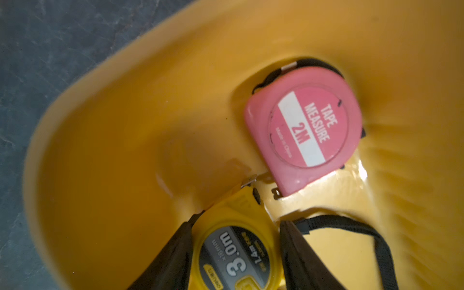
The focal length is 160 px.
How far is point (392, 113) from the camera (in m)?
0.07
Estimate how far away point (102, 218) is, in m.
0.08
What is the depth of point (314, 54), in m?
0.09
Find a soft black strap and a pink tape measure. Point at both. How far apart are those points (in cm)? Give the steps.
Soft black strap: at (329, 221), depth ≈ 11.6 cm
Pink tape measure: at (303, 121), depth ≈ 8.4 cm
Offset in the image plane ≈ 7.1 cm
Depth offset = 11.6 − 8.4 = 3.2 cm
Straight-line distance = √(offset in the image plane² + depth offset²) = √(7.1² + 3.2²) = 7.8 cm
